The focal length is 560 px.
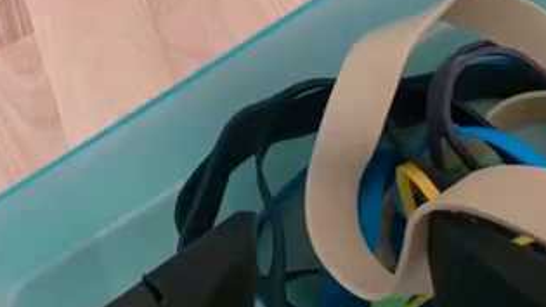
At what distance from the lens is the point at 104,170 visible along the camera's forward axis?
0.209m

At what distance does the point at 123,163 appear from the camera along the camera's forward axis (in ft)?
0.679

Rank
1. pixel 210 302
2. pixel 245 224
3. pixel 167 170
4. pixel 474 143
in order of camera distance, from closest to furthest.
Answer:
1. pixel 210 302
2. pixel 245 224
3. pixel 474 143
4. pixel 167 170

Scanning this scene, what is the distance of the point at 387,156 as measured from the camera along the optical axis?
15.6cm

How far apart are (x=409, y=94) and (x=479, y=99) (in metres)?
0.026

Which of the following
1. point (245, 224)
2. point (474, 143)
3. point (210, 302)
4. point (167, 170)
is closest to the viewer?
point (210, 302)

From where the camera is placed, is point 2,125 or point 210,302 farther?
point 2,125

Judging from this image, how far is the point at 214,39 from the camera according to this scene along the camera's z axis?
0.678 feet

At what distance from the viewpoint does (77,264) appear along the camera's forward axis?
0.681 feet

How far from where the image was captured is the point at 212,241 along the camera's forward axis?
0.090 meters

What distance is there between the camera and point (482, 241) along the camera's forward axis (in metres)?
0.090

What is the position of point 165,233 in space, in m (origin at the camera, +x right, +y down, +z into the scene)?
(-0.038, 0.028, 0.202)

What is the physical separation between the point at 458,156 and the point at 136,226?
11.6 cm

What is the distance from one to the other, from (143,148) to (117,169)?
0.49 inches

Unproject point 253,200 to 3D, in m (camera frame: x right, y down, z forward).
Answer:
(-0.006, 0.016, 0.193)

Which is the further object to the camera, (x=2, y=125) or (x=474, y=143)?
(x=2, y=125)

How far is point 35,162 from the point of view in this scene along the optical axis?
21.6 centimetres

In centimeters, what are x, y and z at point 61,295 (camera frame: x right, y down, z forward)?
(-7.6, 5.1, 20.7)

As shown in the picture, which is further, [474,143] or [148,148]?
[148,148]

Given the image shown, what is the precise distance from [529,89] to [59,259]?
6.76 inches

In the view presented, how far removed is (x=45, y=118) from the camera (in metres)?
0.217

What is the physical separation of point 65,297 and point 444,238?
0.156 meters
